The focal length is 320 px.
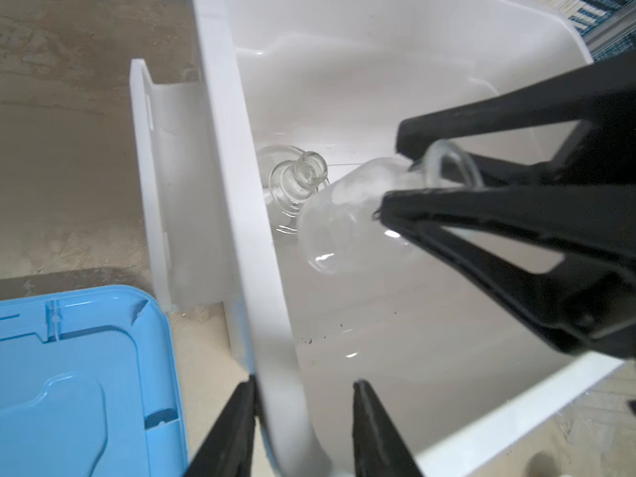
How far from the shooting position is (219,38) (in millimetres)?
112

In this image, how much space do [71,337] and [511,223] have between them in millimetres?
255

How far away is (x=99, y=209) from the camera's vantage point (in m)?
0.23

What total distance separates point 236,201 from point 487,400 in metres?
0.13

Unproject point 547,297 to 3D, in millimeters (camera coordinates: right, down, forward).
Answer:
(77, 18, 112)

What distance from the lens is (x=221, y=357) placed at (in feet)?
0.81

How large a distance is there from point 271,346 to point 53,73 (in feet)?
0.97

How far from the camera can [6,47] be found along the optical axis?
0.23m

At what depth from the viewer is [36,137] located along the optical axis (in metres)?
0.23

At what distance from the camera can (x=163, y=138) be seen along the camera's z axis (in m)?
0.12

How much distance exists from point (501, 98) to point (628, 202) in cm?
4.9

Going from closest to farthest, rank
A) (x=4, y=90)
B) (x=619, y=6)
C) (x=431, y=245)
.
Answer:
(x=431, y=245) → (x=4, y=90) → (x=619, y=6)

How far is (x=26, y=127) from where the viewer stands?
0.23 meters

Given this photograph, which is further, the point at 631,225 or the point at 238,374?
the point at 238,374

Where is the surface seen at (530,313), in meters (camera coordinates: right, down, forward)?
(0.071, 0.023, 0.111)

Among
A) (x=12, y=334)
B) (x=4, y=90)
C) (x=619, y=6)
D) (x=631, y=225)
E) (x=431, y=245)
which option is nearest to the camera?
(x=631, y=225)

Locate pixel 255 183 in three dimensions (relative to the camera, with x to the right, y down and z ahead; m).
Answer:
(-0.021, -0.017, 0.103)

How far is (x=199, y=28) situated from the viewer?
110 millimetres

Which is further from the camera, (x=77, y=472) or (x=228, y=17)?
(x=77, y=472)

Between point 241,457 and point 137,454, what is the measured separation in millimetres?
190

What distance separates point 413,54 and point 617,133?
17.7cm

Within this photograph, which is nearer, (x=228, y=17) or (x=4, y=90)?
(x=228, y=17)

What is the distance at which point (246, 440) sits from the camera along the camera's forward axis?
7.4 cm
